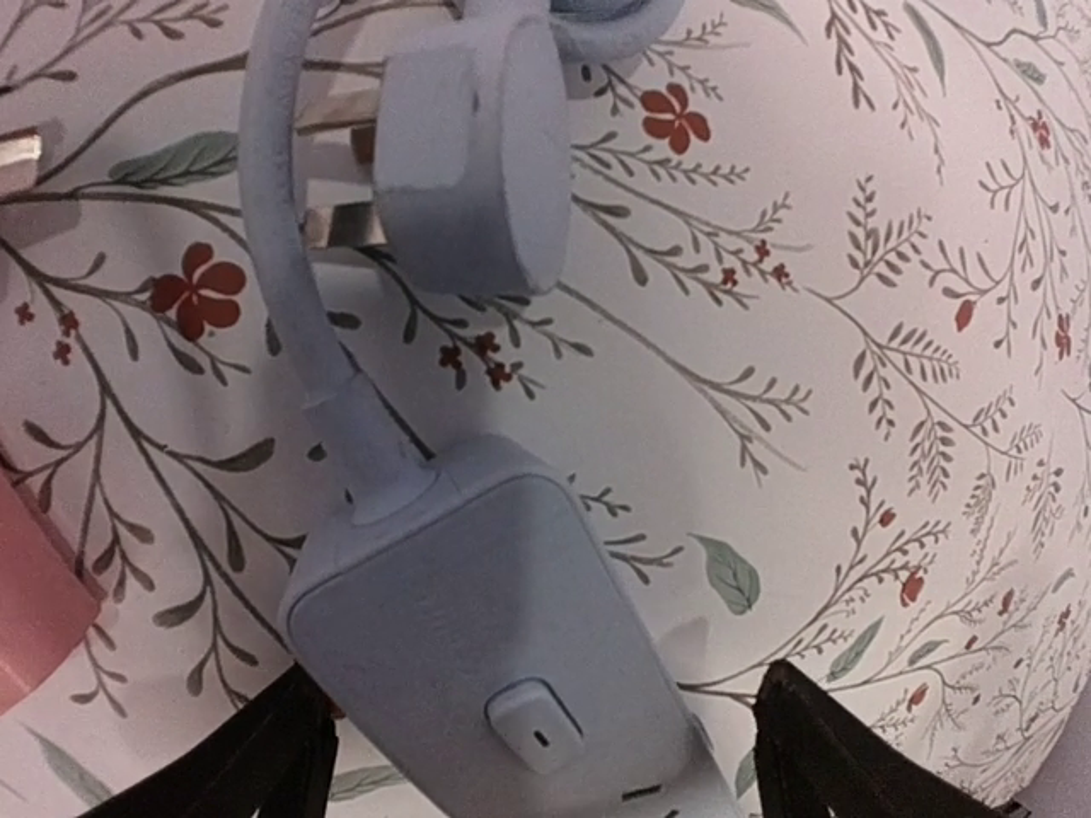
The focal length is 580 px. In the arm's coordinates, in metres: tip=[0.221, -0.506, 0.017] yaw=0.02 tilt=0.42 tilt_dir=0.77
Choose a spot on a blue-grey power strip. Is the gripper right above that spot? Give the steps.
Blue-grey power strip: at (496, 648)
Where the gripper would land: (542, 700)
Error right in the image ≈ -0.012 m
Error up in the image ≈ 0.021 m
Image right, in the arm's axes = (cos(yaw), sin(yaw)) = (cos(0.02), sin(0.02)) = (1.000, 0.020)
Image up, in the arm's axes = (-sin(yaw), cos(yaw)) = (-0.020, 1.000)
Move = error right × image right + error up × image up = -0.012 × (1.000, 0.020) + 0.021 × (-0.020, 1.000) = (-0.012, 0.021) m
Goal = tip + move = (0.221, -0.506) + (-0.012, 0.021) = (0.209, -0.485) m
Distance to move = √((-0.012)² + 0.021²) = 0.024 m
Lined up (within 0.02 m)? 0.024 ≥ 0.02, so no
